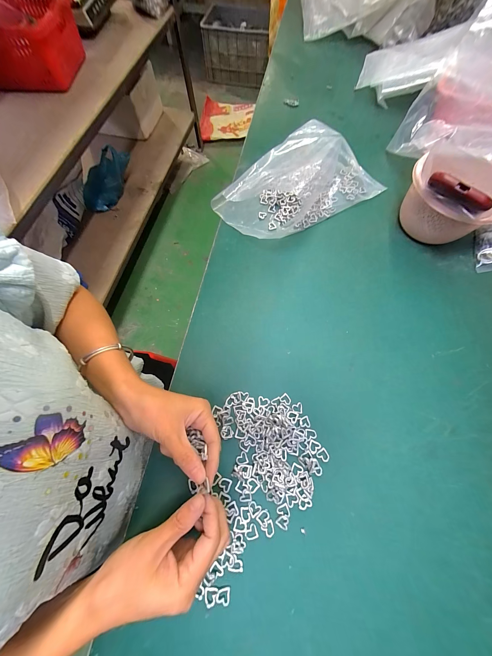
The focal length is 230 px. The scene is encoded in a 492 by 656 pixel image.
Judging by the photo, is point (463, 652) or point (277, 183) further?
point (277, 183)

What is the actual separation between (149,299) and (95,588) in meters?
1.135

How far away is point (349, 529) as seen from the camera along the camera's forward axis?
0.266 m

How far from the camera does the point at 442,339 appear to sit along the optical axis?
1.126 ft

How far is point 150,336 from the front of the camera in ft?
3.639

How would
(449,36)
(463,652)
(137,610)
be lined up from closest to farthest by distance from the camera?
(137,610), (463,652), (449,36)

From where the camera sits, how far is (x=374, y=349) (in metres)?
0.338

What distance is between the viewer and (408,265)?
38.2cm

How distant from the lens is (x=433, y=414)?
1.010 feet

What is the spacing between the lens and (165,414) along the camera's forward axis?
0.738 ft

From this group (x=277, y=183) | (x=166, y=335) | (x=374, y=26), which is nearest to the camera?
(x=277, y=183)

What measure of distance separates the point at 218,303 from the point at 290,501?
28.0 cm

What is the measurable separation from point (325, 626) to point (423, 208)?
0.538m

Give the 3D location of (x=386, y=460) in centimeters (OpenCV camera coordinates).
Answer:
(18.0, 17.0, 29.1)

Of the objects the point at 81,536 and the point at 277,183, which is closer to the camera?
the point at 81,536

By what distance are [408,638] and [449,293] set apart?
431mm

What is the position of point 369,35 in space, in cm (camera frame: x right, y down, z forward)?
(31.7, -75.0, 58.4)

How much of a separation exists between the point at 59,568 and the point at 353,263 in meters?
0.481

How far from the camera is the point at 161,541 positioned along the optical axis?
188 mm

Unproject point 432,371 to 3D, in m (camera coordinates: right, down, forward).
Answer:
(0.268, 0.062, 0.328)

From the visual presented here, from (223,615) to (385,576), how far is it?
181 mm

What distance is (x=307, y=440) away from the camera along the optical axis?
29.3 cm

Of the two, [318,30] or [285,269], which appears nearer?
[285,269]
